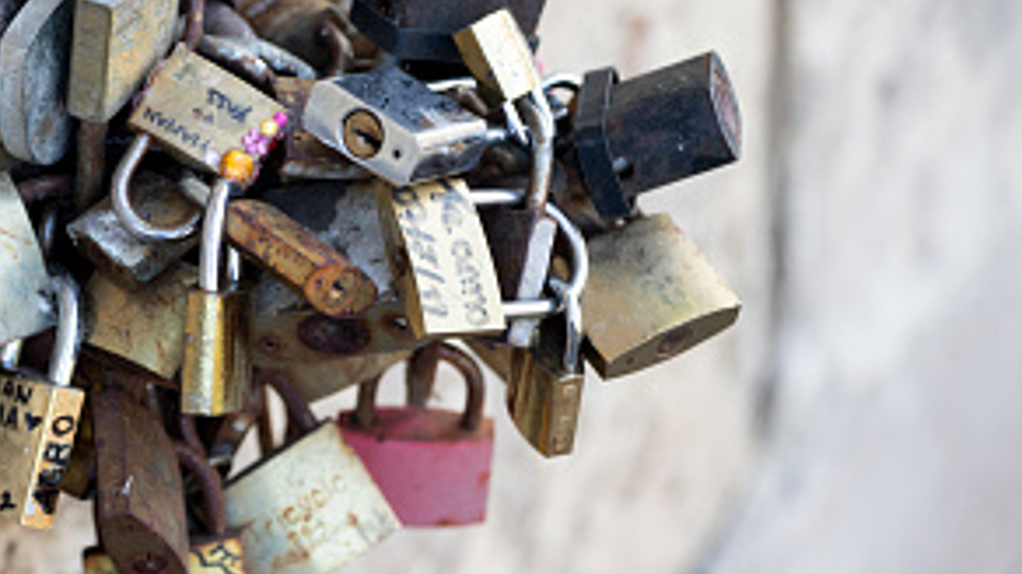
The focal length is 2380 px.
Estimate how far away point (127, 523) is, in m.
0.60
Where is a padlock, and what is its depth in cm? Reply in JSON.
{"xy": [22, 425], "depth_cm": 60.4}
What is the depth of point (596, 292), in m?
0.62
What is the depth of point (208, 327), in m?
0.59
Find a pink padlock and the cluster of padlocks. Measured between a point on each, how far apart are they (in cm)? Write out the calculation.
Pink padlock: at (428, 446), depth ≈ 68.0 cm
Cluster of padlocks: at (334, 236), depth ≈ 60.2 cm
Difference across the image ≈ 6.5 cm
Depth difference = 68.0 - 60.2 = 7.8 cm
Total distance = √(difference across the image² + depth difference²) = √(6.5² + 7.8²) = 10.2 cm
